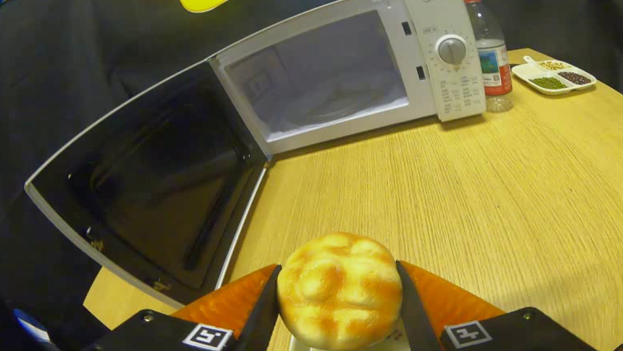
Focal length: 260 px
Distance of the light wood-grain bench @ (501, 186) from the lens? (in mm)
about 227 mm
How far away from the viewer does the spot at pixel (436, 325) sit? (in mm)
about 73 mm
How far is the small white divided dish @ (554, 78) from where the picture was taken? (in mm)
about 304 mm
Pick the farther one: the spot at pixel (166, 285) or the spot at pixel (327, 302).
the spot at pixel (166, 285)
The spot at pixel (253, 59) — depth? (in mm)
about 364 mm
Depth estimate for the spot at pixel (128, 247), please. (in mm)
about 176 mm
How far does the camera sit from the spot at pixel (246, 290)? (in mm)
about 111 mm
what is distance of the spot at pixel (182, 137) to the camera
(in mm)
about 278 mm
